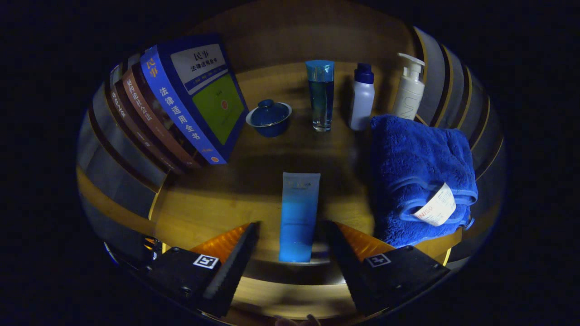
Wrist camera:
The real-world distance between the surface at [226, 189] and the surface at [368, 186] is approximately 19.1 cm.
Of the pair the surface at [285, 107] and the surface at [368, 186], the one farther out is the surface at [285, 107].
Measured from the camera, the closer of the surface at [404, 194] and the surface at [254, 101] is the surface at [404, 194].
The camera sees the surface at [226, 189] at a depth of 19.6 cm.
